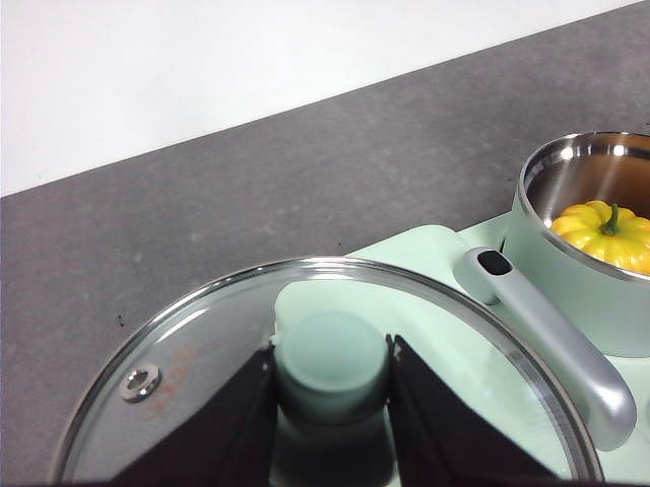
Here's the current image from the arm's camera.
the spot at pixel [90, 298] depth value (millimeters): 474
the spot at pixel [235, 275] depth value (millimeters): 185
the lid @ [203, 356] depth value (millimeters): 164
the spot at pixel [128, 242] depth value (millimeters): 526
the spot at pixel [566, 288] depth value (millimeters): 310
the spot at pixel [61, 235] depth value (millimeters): 542
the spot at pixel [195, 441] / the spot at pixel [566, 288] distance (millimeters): 295
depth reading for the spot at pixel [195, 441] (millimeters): 76
